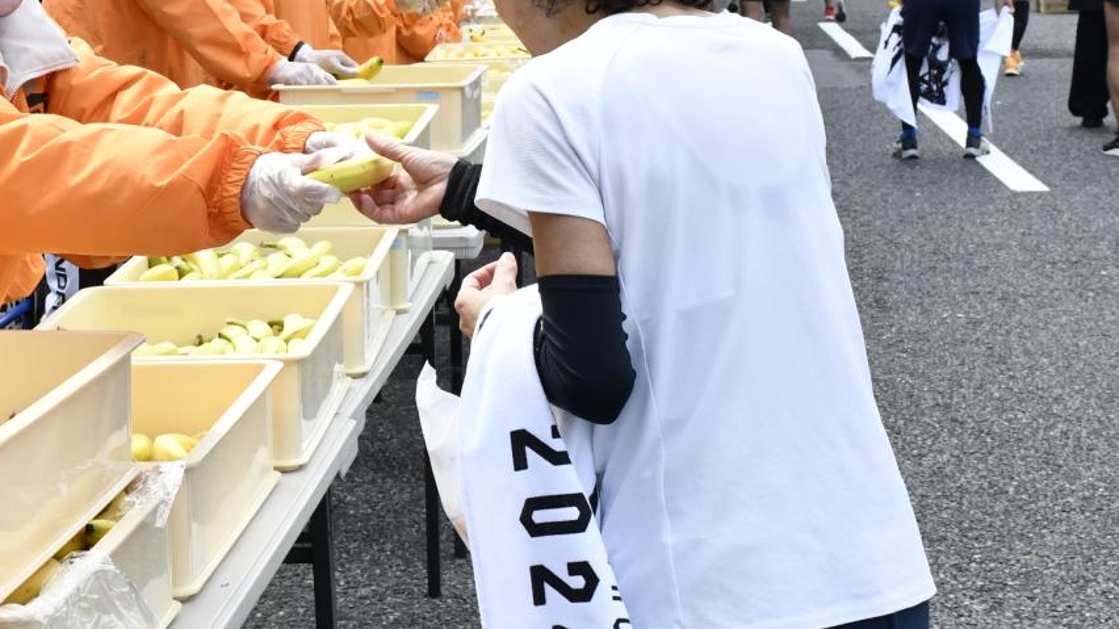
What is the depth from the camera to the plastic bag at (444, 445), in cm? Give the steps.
Opposite edges: (423, 365), (467, 547)
Real size across the view ≈ 25.4 cm
Size in pixels = √((467 − 423)² + (547 − 365)²) = 187 px
Focal length ≈ 2270 px
Depth = focal length × real size / size in pixels = 2270 × 25.4 / 187 = 308.3 cm
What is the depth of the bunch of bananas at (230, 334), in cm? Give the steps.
Opposite edges: (142, 351), (310, 332)
Real size across the view ≈ 33.8 cm
Size in pixels = √((310 − 142)² + (351 − 332)²) = 169 px
Depth = focal length × real size / size in pixels = 2270 × 33.8 / 169 = 454.0 cm
